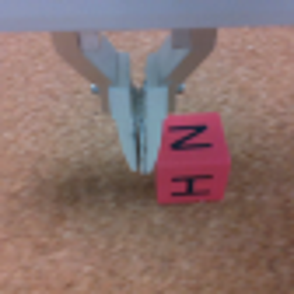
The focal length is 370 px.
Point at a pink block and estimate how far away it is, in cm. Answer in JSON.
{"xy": [194, 166], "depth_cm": 17.0}
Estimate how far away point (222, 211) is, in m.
0.196
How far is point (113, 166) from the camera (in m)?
0.218
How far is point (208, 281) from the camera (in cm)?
17.3
